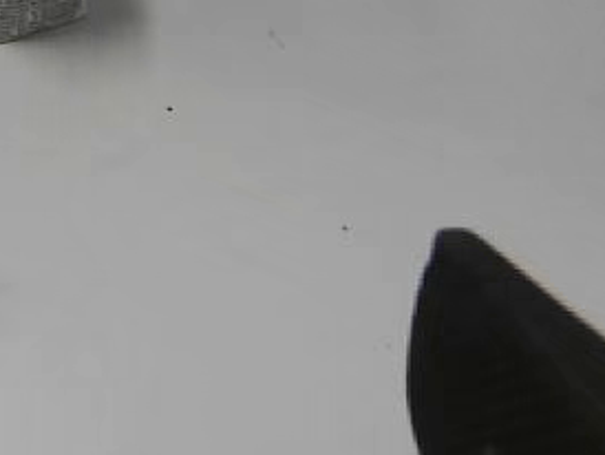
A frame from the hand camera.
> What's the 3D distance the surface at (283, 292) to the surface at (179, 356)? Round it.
0.04 m
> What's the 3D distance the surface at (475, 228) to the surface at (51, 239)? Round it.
0.14 m
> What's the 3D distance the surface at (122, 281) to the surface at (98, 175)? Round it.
0.04 m
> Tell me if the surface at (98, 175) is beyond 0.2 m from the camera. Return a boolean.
True
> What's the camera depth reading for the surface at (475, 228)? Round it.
0.38 m
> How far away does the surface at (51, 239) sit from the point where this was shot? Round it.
0.37 m
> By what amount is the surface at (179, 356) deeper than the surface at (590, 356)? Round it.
0.25 m
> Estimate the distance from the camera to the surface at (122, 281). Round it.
0.36 m
